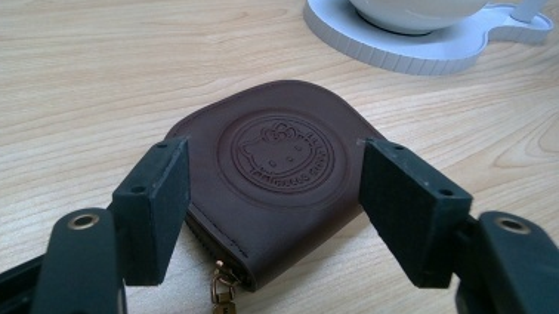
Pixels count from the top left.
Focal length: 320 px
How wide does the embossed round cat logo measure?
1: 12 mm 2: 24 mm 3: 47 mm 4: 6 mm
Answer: 3
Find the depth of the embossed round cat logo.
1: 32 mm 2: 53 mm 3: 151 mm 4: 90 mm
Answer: 3
